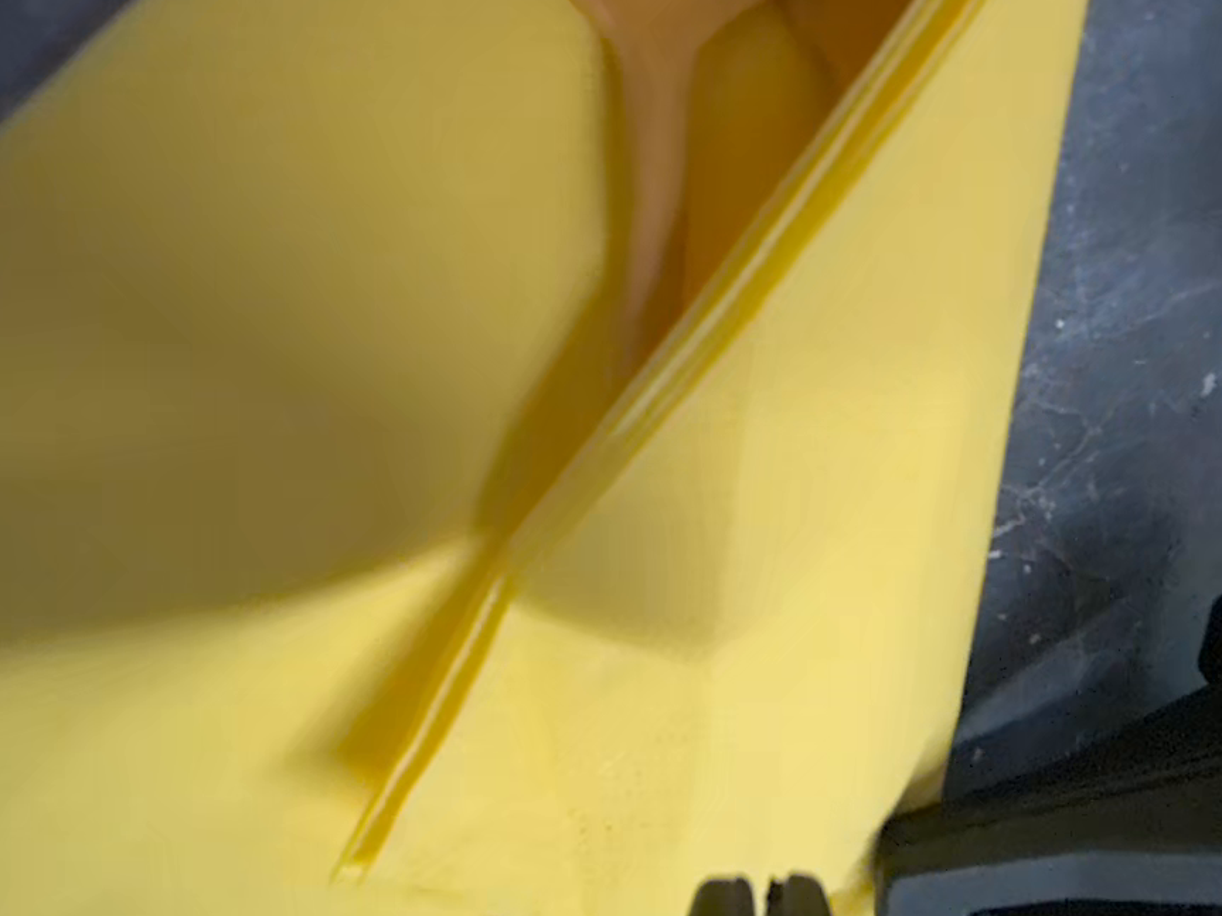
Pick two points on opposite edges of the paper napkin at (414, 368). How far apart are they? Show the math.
Actual size ≈ 15.1 cm
Endpoints: (102, 32), (866, 853)
Size in pixels = √((866 - 102)² + (853 - 32)²) = 1121 px
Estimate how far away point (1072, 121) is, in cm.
14.8
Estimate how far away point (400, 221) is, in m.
0.10
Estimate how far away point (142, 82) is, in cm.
8.7
